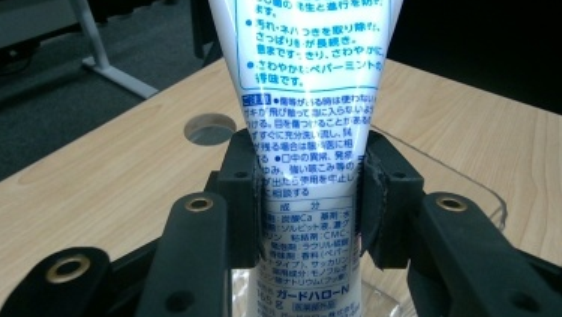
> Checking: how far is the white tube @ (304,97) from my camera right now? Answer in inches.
3.4 inches.
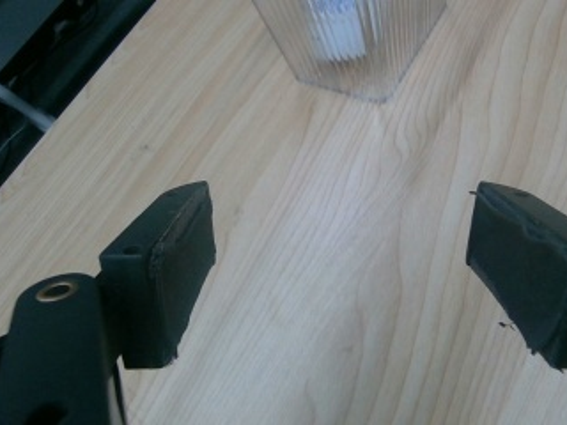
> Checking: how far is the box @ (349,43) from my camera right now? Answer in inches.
8.7 inches.
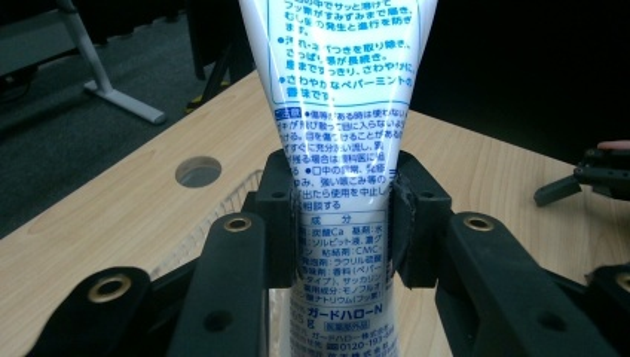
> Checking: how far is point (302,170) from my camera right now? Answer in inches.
3.5 inches.
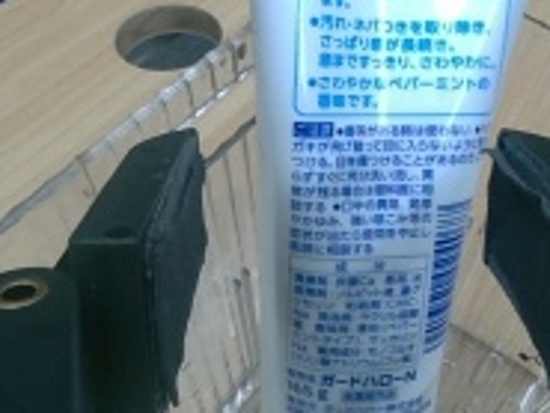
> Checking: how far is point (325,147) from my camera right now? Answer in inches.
3.6 inches.
